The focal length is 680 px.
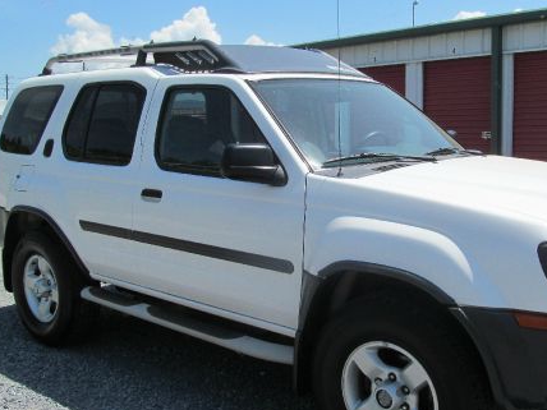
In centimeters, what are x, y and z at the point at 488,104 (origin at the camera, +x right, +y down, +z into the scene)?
(390, -183, 1219)

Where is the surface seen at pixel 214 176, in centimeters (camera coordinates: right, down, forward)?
(-33, -16, 382)

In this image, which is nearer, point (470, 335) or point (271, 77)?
point (470, 335)

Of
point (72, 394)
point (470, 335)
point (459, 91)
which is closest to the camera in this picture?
point (470, 335)

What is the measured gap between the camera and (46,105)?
529 cm

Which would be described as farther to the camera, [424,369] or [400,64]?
[400,64]

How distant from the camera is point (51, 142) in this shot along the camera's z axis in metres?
5.07

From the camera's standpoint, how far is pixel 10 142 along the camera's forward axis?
5554 mm

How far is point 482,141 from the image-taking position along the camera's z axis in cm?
1249

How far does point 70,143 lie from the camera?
494 cm

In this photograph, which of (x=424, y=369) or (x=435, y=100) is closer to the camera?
(x=424, y=369)

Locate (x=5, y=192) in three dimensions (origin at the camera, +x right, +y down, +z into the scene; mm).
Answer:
(-2129, -102, 5481)

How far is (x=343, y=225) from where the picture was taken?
124 inches

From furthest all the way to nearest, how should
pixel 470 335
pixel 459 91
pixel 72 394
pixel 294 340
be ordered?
1. pixel 459 91
2. pixel 72 394
3. pixel 294 340
4. pixel 470 335

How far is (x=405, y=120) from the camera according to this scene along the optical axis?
4.29m

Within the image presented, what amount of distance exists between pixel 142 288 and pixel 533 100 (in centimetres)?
919

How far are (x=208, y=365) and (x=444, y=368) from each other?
227 centimetres

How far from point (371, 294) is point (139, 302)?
6.38 ft

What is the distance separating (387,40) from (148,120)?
10041 mm

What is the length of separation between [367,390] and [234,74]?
1917 mm

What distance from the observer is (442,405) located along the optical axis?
280 centimetres

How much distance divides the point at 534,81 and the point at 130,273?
30.2 feet

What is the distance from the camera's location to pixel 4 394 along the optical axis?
4.29 meters
